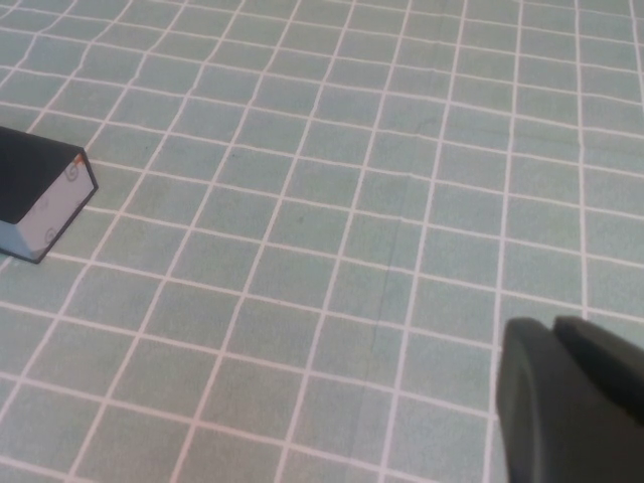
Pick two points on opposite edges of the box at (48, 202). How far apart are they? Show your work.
Real size ≈ 7.1 cm
Endpoints: (48, 139), (48, 250)
Size in pixels = 250 - 139 = 111 px
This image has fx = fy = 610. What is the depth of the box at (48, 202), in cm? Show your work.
Depth = focal length × real size / size in pixels = 610 × 7.1 / 111 = 39.0 cm
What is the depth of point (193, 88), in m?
0.488
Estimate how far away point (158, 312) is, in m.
0.360
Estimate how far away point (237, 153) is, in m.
0.443
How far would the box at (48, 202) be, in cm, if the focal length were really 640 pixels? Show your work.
Depth = focal length × real size / size in pixels = 640 × 7.1 / 111 = 40.9 cm
